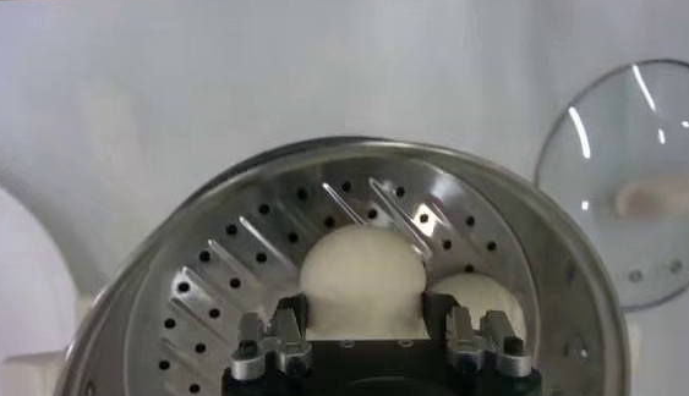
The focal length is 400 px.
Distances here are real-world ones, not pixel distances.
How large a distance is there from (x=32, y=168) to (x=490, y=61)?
439mm

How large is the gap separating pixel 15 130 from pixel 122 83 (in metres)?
0.097

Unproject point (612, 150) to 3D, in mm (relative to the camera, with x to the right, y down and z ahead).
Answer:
(299, -52, 445)

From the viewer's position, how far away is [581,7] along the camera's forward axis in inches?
16.62

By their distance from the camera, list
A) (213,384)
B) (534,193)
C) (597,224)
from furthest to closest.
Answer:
1. (597,224)
2. (213,384)
3. (534,193)

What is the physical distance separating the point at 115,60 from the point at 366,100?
0.226 m

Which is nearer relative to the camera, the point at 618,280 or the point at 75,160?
the point at 75,160

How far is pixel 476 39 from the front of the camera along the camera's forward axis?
40.6cm

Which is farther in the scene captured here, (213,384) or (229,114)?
(229,114)

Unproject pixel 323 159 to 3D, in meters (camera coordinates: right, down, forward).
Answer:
(-0.009, -0.017, 0.179)

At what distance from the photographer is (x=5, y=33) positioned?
1.103ft

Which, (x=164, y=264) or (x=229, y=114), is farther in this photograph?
(x=229, y=114)

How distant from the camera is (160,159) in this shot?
370mm

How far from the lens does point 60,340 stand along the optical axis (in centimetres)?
35.7

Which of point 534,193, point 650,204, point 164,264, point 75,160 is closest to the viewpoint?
point 534,193

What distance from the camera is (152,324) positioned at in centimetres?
24.3

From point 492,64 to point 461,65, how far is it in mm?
34

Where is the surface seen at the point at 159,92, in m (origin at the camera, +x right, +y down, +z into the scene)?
(-0.165, -0.094, 0.363)

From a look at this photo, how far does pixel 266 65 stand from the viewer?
376 mm

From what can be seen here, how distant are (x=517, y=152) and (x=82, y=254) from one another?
0.440 m

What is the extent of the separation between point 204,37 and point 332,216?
0.737 ft

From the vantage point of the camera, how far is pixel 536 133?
0.428m

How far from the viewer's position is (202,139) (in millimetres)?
374
